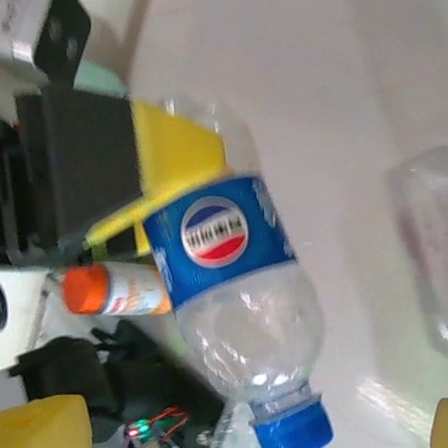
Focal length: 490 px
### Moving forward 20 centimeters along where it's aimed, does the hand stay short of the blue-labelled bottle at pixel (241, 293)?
No

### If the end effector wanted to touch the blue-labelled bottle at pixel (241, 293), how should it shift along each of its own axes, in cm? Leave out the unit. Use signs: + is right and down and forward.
[-0.7, 2.6, 8.8]

